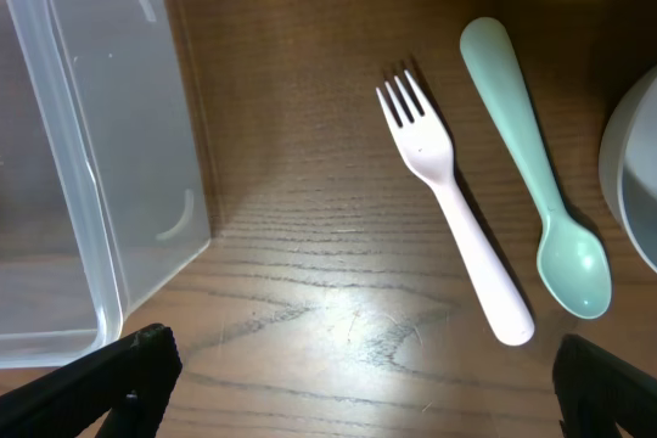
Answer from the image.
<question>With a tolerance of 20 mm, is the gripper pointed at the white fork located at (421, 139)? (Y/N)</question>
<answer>N</answer>
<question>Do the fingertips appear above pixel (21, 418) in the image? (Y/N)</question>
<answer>Y</answer>
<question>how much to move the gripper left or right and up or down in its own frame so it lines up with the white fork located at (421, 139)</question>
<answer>Right 30 mm / up 24 mm</answer>
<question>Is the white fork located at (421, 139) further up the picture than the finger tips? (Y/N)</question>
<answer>Y</answer>
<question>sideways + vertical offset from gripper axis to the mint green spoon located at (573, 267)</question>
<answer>Right 110 mm / down 37 mm</answer>
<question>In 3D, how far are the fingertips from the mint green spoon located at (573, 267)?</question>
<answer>About 155 mm</answer>
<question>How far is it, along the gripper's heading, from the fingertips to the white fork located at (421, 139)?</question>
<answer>About 127 mm</answer>
